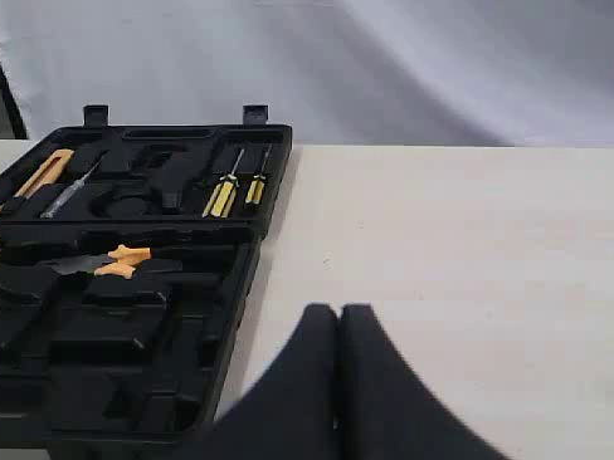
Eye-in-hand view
Who's farther from the camera here, the spot at (286, 118) or the spot at (190, 352)? spot at (286, 118)
Report the point-to-point distance between the spot at (286, 118) and the spot at (190, 352). Use millimeters. Number only. 821
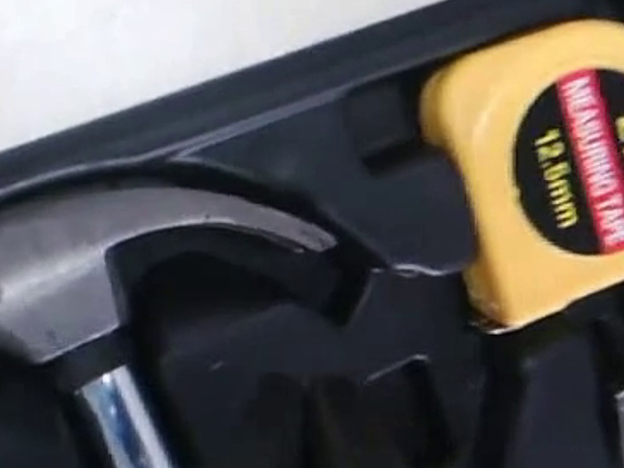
Who's farther from the camera here, the spot at (619, 436) or the spot at (198, 91)? spot at (619, 436)
Report the point-to-point distance between the spot at (619, 436) and the spot at (198, 91). Use millimeters. Number only. 130
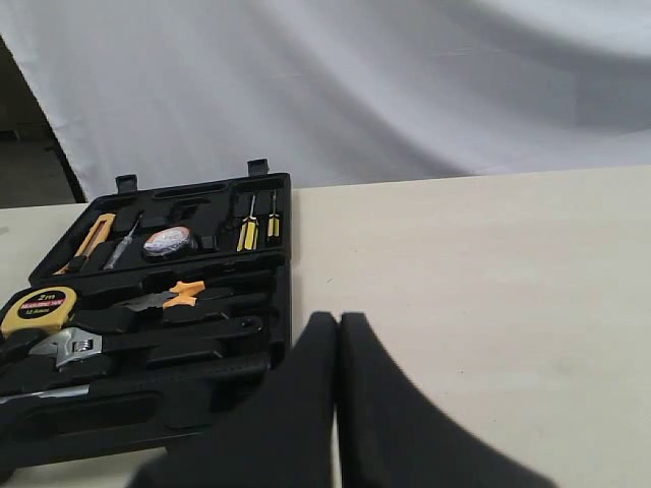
Who's farther from the camera here, the spot at (552, 437) or the spot at (131, 169)? spot at (131, 169)
Report the point-to-point distance between the spot at (351, 433) and the spot at (340, 140). Use millimeters. Number only. 1071
